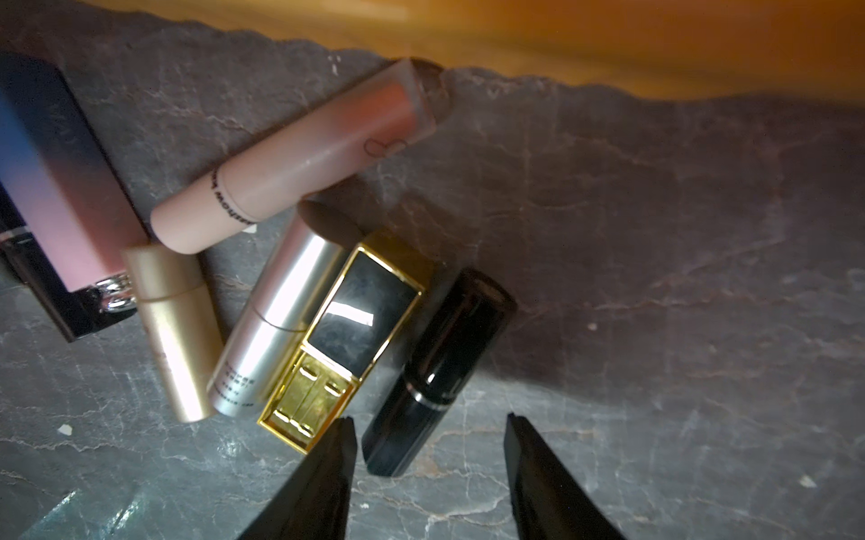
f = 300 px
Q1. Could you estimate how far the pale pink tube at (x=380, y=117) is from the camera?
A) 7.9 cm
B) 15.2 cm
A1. A

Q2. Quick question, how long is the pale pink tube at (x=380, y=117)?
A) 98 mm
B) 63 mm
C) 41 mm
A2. A

